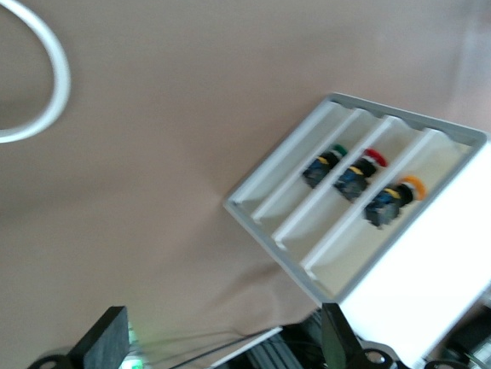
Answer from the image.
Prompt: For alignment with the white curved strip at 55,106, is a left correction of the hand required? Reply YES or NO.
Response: YES.

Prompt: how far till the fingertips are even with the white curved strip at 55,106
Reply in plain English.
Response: About 24.3 cm.

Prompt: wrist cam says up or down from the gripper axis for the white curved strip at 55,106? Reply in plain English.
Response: Move the hand up.

